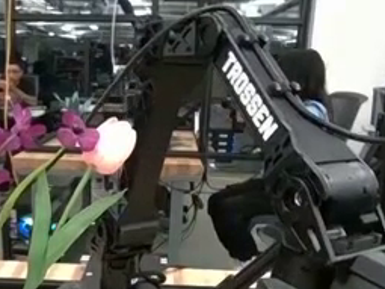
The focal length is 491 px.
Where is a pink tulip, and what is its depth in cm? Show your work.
Location: (112, 144)
Opposite edges: (97, 138), (128, 156)
Size in pixels = sqrt((128 - 97)**2 + (156 - 138)**2) = 36 px
Actual size ~ 3.0 cm
Depth = focal length * actual size / size in pixels = 491 * 3.0 / 36 = 40.9 cm
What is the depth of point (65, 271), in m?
0.847
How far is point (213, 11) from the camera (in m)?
0.460
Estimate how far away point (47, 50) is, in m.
4.599
